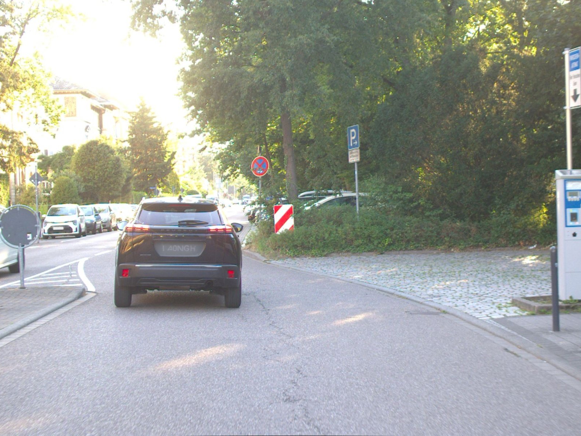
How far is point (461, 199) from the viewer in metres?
32.6

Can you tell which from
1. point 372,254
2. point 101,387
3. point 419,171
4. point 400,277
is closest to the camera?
point 101,387

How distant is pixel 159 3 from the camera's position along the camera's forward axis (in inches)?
1296

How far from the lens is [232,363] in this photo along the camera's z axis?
37.9ft

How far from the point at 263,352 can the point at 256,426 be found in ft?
13.3

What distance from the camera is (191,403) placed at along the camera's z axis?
934 cm

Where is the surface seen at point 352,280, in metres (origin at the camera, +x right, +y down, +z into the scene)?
(1.20, 1.21, 24.16)

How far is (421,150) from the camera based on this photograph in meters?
32.1

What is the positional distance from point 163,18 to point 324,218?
6865mm

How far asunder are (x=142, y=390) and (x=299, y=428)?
2.03 m

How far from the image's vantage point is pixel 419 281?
2258 cm

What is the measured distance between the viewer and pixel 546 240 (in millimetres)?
31842

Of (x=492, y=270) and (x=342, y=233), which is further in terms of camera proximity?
(x=342, y=233)

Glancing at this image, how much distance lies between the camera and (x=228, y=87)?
33039 mm

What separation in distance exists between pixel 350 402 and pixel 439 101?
919 inches

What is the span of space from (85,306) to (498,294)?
250 inches

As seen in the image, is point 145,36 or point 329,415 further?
point 145,36

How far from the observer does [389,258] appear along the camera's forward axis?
30.1 meters

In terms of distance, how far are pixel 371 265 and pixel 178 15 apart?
473 inches

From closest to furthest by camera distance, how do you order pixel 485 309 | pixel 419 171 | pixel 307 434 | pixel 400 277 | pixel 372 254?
pixel 307 434 < pixel 485 309 < pixel 400 277 < pixel 372 254 < pixel 419 171

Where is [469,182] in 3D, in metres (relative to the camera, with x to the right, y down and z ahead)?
(4.63, -0.90, 32.17)

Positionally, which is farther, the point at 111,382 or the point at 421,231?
the point at 421,231

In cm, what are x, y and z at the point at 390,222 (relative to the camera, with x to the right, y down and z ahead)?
(260, 11, 3225)
